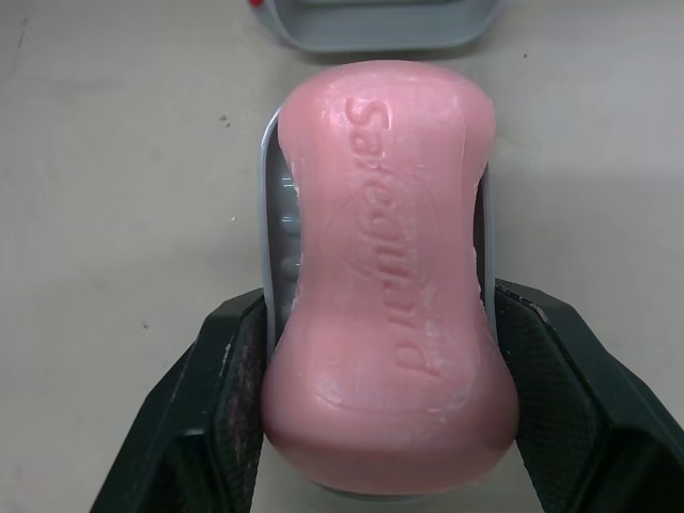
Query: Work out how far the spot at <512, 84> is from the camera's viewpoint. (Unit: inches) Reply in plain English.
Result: The spot at <512, 84> sits about 5.2 inches away.
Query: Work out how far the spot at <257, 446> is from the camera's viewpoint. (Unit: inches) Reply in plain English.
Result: The spot at <257, 446> sits about 3.1 inches away.
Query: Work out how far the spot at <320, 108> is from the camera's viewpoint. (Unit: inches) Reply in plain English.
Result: The spot at <320, 108> sits about 3.1 inches away.
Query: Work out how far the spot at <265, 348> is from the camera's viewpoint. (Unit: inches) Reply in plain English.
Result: The spot at <265, 348> sits about 3.5 inches away.
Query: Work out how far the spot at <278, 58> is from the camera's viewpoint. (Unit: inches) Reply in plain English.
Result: The spot at <278, 58> sits about 5.5 inches away.
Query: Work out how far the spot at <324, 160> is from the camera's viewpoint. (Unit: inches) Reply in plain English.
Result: The spot at <324, 160> sits about 3.1 inches away.
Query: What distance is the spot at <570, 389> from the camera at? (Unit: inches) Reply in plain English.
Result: I'd say 2.5 inches.
